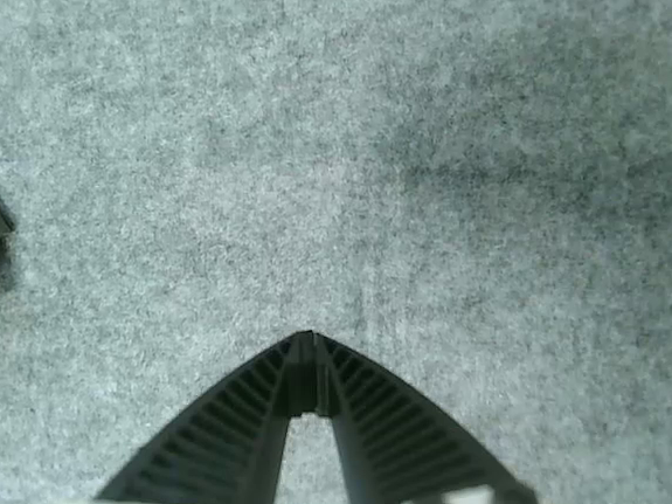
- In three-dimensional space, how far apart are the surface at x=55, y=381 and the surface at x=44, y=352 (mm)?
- About 13 mm
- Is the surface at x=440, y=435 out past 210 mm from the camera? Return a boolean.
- False
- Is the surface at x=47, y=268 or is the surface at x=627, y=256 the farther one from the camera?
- The surface at x=47, y=268
